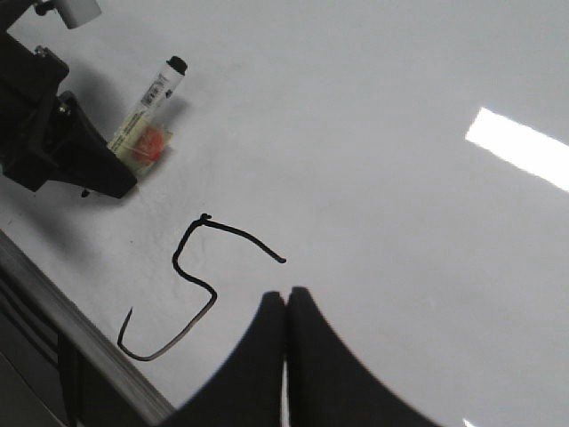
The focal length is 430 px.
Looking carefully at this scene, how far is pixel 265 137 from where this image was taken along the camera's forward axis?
1.096 feet

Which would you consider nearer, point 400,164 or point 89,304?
point 400,164

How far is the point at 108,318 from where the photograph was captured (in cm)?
33.3

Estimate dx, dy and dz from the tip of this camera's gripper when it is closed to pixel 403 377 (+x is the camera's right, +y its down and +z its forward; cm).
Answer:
(7.2, 7.7, 15.8)

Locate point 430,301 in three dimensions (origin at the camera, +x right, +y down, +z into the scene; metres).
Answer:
(0.091, 0.062, 0.280)

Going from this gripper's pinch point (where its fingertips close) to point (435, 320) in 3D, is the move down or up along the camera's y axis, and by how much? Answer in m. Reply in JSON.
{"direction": "down", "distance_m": 0.042}

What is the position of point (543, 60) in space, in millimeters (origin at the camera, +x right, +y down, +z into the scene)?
(171, -96, 294)

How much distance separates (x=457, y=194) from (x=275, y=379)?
24.7 cm

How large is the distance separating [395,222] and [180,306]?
0.167 metres

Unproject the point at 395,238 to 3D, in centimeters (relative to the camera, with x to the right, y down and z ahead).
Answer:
(7.2, 2.3, 29.4)

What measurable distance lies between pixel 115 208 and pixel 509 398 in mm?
306

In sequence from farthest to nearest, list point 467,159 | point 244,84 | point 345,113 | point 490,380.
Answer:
point 244,84 > point 345,113 > point 467,159 > point 490,380

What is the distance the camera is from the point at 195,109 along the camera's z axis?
0.354 metres

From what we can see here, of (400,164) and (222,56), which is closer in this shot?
(400,164)

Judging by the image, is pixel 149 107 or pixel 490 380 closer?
pixel 490 380

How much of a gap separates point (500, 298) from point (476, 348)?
3.4 centimetres

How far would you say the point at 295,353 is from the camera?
3.40 inches

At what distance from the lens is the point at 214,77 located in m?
0.356

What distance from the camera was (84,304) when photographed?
1.115 feet

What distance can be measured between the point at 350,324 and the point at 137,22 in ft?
1.024

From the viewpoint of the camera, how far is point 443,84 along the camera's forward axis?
12.12 inches

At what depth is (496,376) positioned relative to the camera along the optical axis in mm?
262

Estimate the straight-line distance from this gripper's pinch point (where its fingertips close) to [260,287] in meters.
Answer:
0.196

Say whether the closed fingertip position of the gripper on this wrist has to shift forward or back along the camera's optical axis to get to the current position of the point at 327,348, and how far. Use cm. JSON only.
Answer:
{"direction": "back", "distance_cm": 3.5}

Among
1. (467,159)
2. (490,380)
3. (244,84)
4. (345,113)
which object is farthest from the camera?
(244,84)

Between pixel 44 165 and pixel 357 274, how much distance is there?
201 millimetres

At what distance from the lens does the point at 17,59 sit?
0.256m
